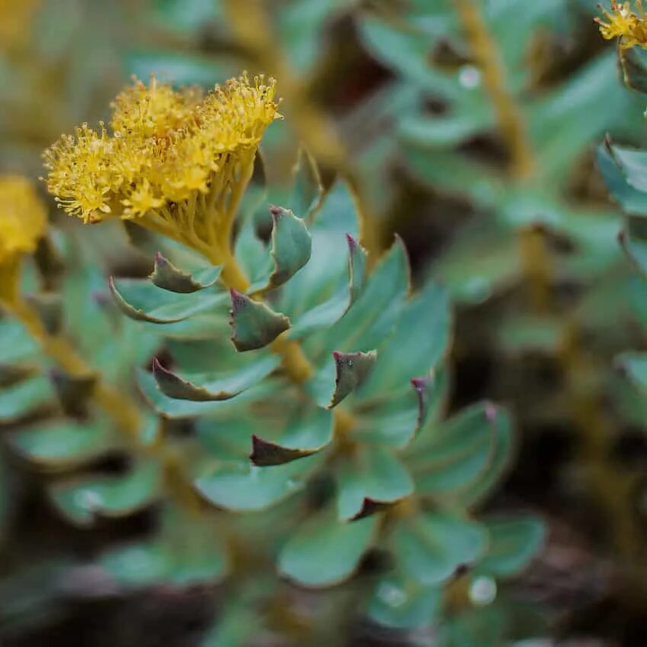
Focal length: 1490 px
Query: Depth estimate for the thick fleshy leaf seen at [198, 405], please. (Unit: centimeters) Tell me briefly.
Result: It's about 22.8 cm away.
Query: Distance of the point at [430, 70] from the lens? (Unit: centimeters) Tell me briefly.
Result: Its depth is about 28.1 cm.
Query: Of the point at [289, 53] and the yellow flower cluster seen at [166, 160], which is a longer way from the camera? Tell me briefly.
Result: The point at [289, 53] is the more distant one.
